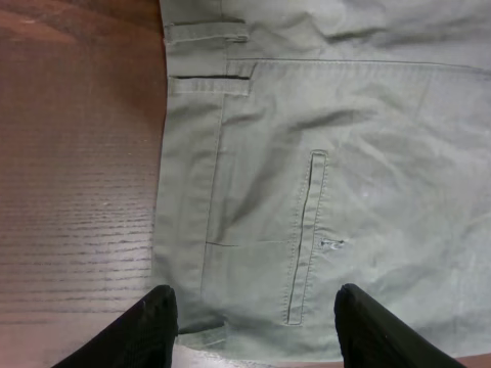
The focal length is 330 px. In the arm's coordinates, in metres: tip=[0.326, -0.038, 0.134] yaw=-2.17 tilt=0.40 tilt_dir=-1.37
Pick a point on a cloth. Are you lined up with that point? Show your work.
Cloth: pixel (371, 151)
Spot straight below the gripper: (197, 198)
Gap right in the image ≈ 0.135 m
Gap up in the image ≈ 0.031 m
Image right, in the arm's axes = (cos(yaw), sin(yaw)) = (cos(-2.17), sin(-2.17)) = (-0.564, -0.826)
Image up, in the arm's axes = (-sin(yaw), cos(yaw)) = (0.826, -0.564)
Move = gap right · image right + gap up · image up = 0.135 · (-0.564, -0.826) + 0.031 · (0.826, -0.564) = (-0.051, -0.129) m
New position = tip + move = (0.326, -0.038) + (-0.051, -0.129) = (0.275, -0.167) m
Length of the move = √((-0.051)² + (-0.129)²) = 0.139 m
Lined up (within 0.02 m)? 0.139 ≥ 0.02, so no
